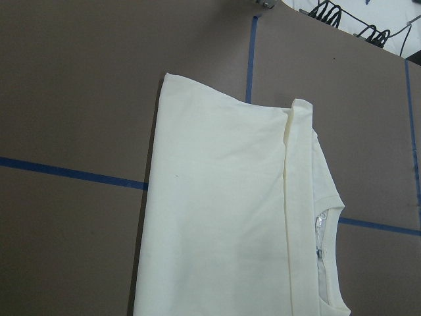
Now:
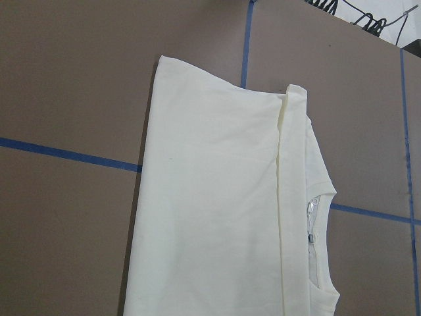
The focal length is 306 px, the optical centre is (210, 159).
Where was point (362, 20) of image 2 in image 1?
[366, 31]
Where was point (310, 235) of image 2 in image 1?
[319, 250]
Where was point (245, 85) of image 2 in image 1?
[250, 100]
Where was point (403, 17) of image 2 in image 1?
[407, 28]
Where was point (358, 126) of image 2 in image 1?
[364, 138]
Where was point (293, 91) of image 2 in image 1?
[298, 106]
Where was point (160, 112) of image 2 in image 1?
[165, 129]
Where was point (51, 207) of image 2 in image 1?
[58, 227]
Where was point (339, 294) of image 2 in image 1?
[349, 311]
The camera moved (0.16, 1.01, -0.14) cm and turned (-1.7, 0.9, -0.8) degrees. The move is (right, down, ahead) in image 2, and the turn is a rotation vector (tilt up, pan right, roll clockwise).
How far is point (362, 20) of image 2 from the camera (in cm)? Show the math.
In image 1: (366, 31)
Lens distortion: small
Corrected for the turn = (366, 31) rotated by (1.7, -0.9, 0.8) degrees = (364, 23)
Shift in y = 23 - 20 = 3 px, too small to triangulate
Estimated depth ~ 80.5 cm
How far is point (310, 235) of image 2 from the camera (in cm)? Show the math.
In image 1: (319, 250)
Lens distortion: small
Corrected for the turn = (319, 250) rotated by (1.7, -0.9, 0.8) degrees = (312, 241)
Shift in y = 241 - 235 = 6 px, too small to triangulate
Estimated depth ~ 49.1 cm
